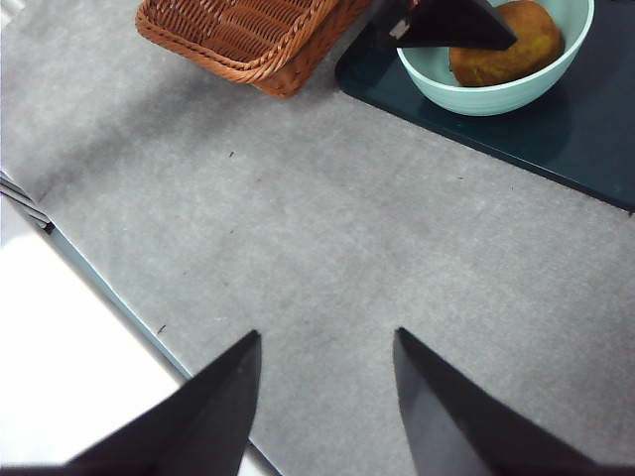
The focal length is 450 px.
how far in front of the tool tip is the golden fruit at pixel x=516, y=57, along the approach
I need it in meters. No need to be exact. 0.21
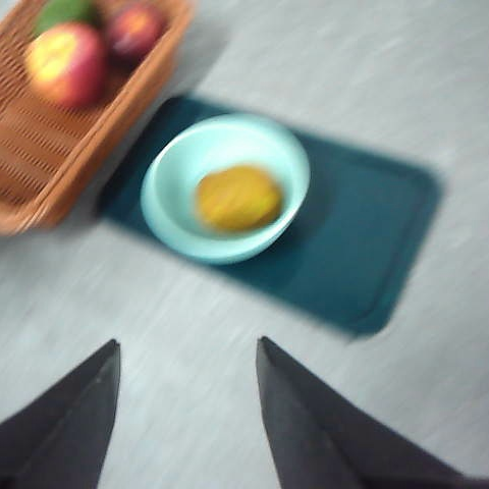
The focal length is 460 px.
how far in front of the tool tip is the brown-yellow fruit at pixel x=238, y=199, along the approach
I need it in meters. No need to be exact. 0.23
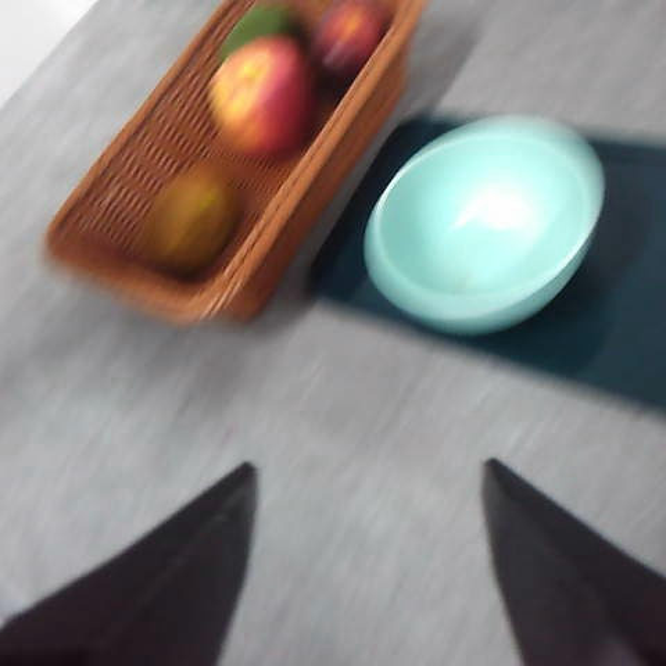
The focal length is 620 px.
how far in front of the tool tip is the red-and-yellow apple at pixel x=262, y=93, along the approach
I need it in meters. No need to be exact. 0.36
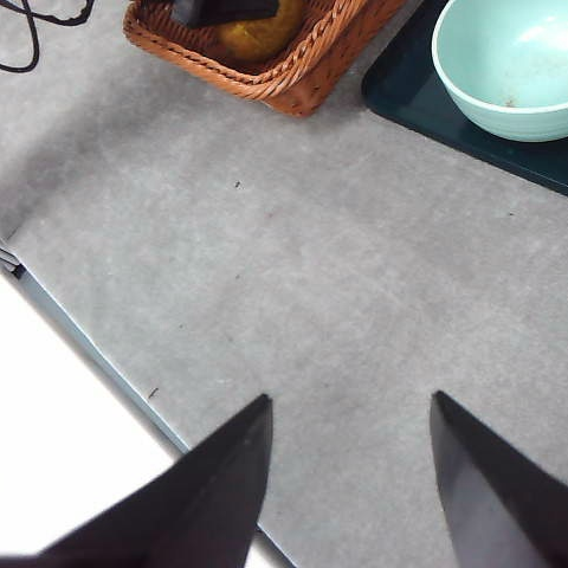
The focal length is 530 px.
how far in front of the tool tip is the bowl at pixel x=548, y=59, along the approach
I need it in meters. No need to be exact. 0.27
